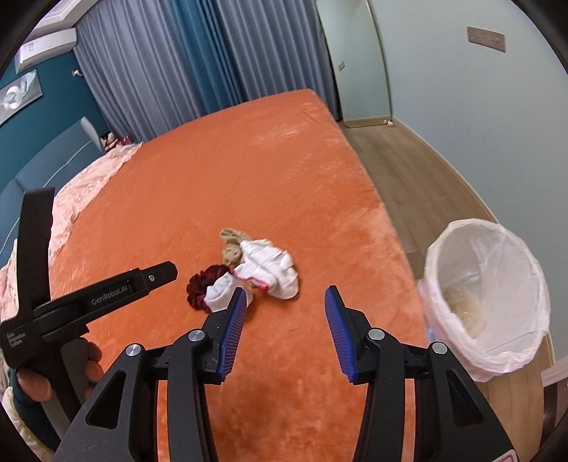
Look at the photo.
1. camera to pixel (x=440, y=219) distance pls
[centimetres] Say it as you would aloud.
ninety centimetres
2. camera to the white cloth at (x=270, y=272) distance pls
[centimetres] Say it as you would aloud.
twenty-nine centimetres
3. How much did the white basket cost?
The photo can't tell you that.
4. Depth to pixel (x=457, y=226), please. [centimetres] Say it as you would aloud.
twenty-seven centimetres
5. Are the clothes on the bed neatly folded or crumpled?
They are crumpled in a small pile.
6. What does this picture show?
A bedroom seen from a gripper held over a bed with an orange cover, with a few bunched-up cloth items on it and a white basket on the floor to the right.
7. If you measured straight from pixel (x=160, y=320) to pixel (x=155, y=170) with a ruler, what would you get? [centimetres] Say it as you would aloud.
eighty-one centimetres
